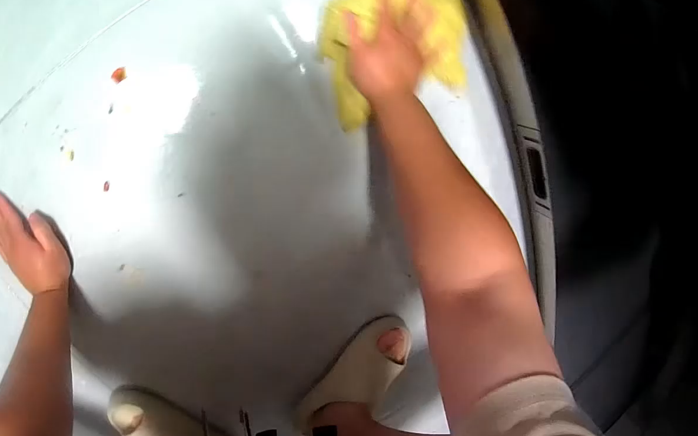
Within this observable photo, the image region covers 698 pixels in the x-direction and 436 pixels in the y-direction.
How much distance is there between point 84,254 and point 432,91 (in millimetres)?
491

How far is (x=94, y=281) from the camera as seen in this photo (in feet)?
1.209

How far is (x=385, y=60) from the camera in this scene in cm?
36.6

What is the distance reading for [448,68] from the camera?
1.437ft

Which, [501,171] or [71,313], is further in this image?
[501,171]

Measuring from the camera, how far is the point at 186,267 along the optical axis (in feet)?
1.338

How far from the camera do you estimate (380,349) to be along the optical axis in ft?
1.698

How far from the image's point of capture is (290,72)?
0.374 meters

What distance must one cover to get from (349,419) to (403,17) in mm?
549

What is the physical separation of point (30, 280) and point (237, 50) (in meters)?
0.360

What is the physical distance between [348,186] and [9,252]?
435 mm

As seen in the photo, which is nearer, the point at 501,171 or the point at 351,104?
the point at 351,104

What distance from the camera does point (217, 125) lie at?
368mm

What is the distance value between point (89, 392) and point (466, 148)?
0.678m

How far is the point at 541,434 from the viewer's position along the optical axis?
0.157 m

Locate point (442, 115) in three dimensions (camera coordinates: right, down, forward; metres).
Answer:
(0.131, -0.139, 0.472)

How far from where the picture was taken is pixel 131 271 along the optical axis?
0.381 meters

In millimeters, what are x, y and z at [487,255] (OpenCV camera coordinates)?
(110, 27, 270)

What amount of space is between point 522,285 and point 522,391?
9.2 centimetres

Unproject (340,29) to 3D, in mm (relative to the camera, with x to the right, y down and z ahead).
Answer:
(-2, -210, 366)
